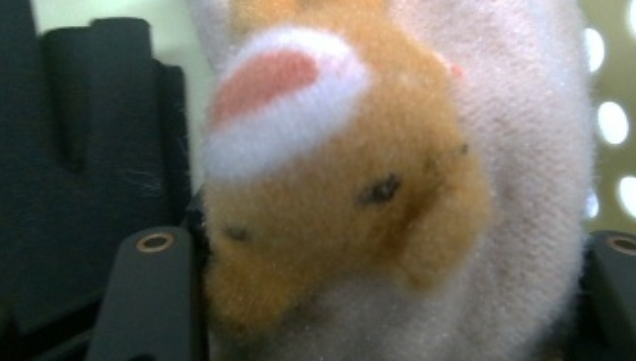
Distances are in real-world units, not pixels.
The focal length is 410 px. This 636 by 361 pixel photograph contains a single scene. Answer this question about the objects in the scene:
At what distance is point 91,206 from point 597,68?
0.105 meters

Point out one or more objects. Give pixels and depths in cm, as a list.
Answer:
- black glove [36, 146]: 9.4 cm

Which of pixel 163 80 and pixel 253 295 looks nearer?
pixel 253 295

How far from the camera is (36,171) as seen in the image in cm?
9.3

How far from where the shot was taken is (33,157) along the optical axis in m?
0.094

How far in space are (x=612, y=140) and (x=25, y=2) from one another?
0.442ft

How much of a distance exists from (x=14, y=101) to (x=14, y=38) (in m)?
0.016

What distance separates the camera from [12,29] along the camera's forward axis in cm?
10.0

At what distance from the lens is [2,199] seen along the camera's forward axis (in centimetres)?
9.2

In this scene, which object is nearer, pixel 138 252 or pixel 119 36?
pixel 138 252

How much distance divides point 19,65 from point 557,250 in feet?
0.388

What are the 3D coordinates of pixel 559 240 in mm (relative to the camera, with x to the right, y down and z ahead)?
(37, 9, 61)

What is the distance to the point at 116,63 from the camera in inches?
4.03

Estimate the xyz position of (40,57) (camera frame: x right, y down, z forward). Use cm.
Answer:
(-6.5, -2.9, 9.9)

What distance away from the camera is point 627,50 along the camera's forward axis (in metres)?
0.069

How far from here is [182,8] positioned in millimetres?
122

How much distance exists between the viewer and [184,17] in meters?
0.122
